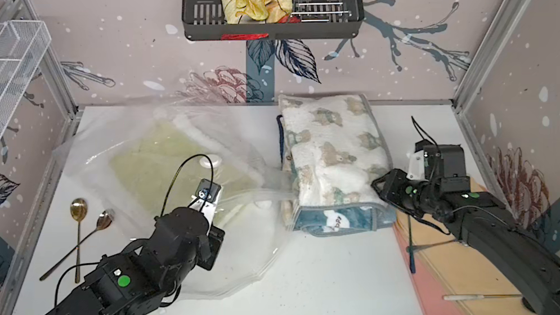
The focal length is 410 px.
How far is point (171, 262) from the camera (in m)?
0.556
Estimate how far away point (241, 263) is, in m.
0.912
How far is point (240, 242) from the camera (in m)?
0.952
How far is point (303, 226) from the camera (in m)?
0.895
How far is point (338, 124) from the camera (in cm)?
99.1
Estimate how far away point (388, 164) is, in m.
0.932
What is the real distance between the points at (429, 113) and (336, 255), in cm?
56.2
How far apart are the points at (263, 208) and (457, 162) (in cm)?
46.0
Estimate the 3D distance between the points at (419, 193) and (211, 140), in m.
0.560
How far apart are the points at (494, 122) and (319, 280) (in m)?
0.674
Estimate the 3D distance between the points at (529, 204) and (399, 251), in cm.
35.4
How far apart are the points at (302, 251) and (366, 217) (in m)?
0.166
